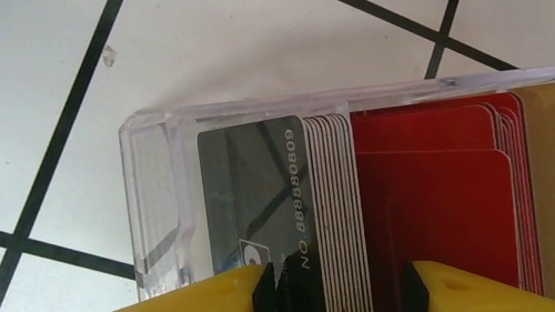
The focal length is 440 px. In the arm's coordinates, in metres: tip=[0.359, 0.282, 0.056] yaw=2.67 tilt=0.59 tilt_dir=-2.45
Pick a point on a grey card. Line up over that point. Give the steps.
Grey card: pixel (249, 197)
Spot straight below the gripper: (340, 286)
Gap right in the picture ≈ -0.018 m
Gap up in the picture ≈ 0.019 m
Picture right, in the arm's axes = (cos(yaw), sin(yaw)) = (cos(2.67), sin(2.67)) = (-0.891, 0.454)
Picture up, in the arm's axes = (-sin(yaw), cos(yaw)) = (-0.454, -0.891)
Move = gap right × picture right + gap up × picture up = -0.018 × (-0.891, 0.454) + 0.019 × (-0.454, -0.891) = (0.007, -0.025) m
Goal = tip + move = (0.359, 0.282) + (0.007, -0.025) = (0.366, 0.257) m
Distance to move = √(0.007² + (-0.025)²) = 0.026 m
Lined up already (within 0.02 m)? 0.026 ≥ 0.02, so no
